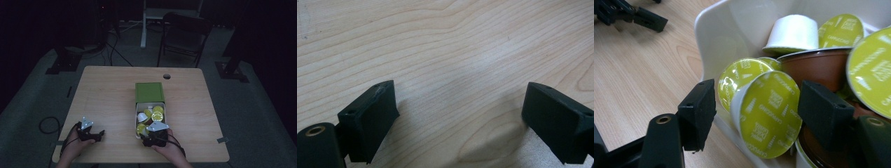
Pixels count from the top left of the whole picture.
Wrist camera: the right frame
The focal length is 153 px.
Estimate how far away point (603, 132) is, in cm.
15.8
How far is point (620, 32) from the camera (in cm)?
24.0
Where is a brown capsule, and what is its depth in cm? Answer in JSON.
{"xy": [818, 66], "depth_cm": 8.9}
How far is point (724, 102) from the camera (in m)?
0.12
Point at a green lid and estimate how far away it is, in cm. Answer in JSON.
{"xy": [769, 116], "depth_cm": 8.5}
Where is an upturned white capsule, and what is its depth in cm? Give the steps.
Position in the image: (794, 31)
Edges: (769, 38), (818, 29)
Size in pixels = sqrt((818 - 769)^2 + (38 - 29)^2) = 50 px
True size: about 4.1 cm
Distance = focal length * true size / size in pixels = 153 * 4.1 / 50 = 12.5 cm
